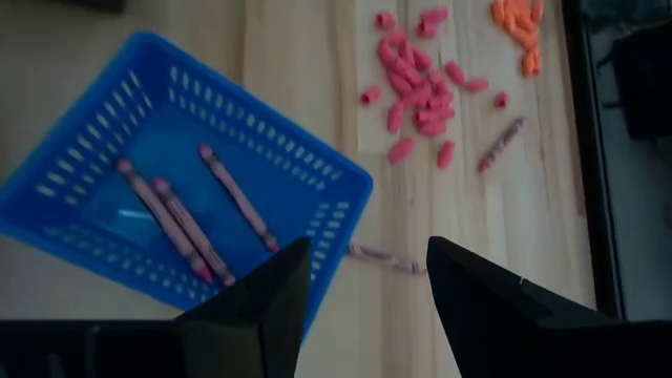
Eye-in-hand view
[request] how far the blue tray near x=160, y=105 from gripper fingers
Tell me briefly.
[reply] I'd put it at 0.180 metres.
